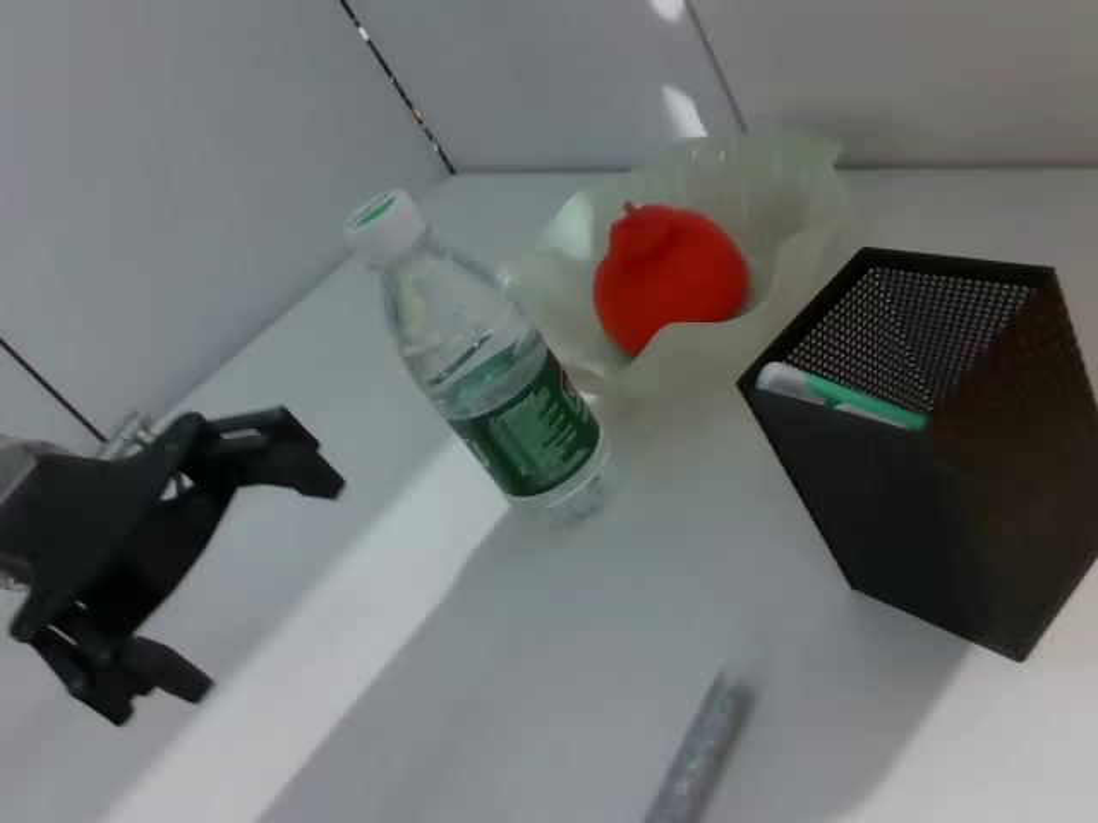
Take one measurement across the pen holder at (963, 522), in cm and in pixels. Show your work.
True size ≈ 13.5 cm
Opposite edges: (855, 256), (1056, 613)
Size in pixels = √((1056 - 855)² + (613 - 256)²) = 410 px
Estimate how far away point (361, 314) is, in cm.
84.4
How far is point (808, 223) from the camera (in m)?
0.553
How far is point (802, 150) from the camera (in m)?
0.574
